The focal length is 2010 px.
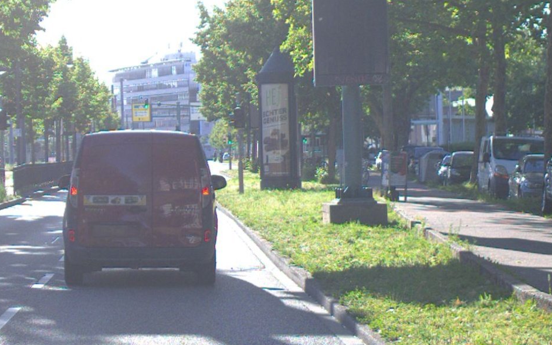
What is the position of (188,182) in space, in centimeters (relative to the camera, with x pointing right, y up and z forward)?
(-96, -11, 2203)

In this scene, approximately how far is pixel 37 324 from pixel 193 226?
13.5 ft

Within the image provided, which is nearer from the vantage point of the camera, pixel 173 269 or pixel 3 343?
pixel 3 343

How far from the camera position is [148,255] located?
2191 centimetres

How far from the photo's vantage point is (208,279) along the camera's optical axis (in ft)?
74.5

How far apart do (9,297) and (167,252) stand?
1.79 meters

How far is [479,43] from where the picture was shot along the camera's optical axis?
6447 centimetres

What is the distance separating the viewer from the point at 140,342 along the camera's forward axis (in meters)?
16.2

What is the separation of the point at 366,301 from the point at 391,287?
1782 millimetres

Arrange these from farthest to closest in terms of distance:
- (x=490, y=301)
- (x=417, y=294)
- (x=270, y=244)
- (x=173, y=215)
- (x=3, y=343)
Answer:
(x=270, y=244) > (x=173, y=215) > (x=417, y=294) > (x=490, y=301) > (x=3, y=343)

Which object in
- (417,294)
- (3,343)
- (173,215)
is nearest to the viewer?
(3,343)

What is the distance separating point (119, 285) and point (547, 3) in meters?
35.4

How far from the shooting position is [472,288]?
19995mm

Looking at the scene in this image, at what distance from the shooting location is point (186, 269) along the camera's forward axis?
72.7ft

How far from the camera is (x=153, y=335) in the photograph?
1686cm

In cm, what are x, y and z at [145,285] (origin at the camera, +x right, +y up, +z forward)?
(-156, -134, 2399)

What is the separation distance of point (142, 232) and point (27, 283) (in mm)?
2589

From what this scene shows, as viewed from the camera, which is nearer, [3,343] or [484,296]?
[3,343]

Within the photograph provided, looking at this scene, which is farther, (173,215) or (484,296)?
(173,215)

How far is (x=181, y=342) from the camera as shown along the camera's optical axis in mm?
16226

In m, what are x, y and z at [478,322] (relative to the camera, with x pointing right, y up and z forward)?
(1.62, -1.19, 16.16)

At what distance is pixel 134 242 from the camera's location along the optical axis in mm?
22027

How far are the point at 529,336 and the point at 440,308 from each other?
3090mm
